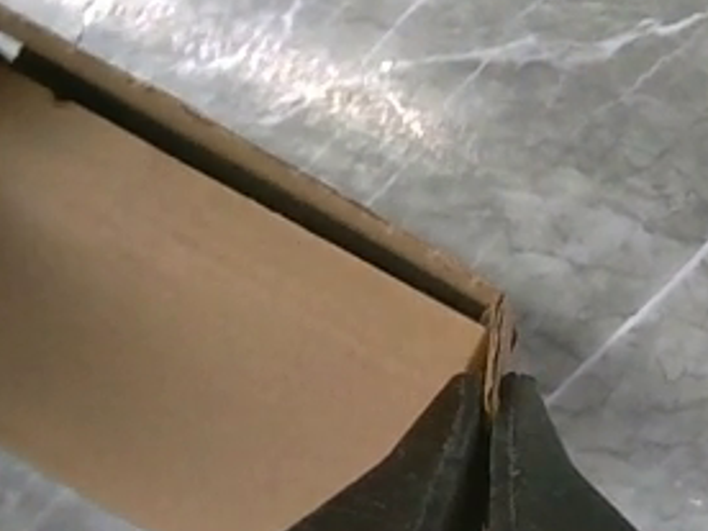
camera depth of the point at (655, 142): 270 millimetres
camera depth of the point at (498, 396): 133 millimetres
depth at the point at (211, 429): 184 millimetres
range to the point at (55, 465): 188 millimetres
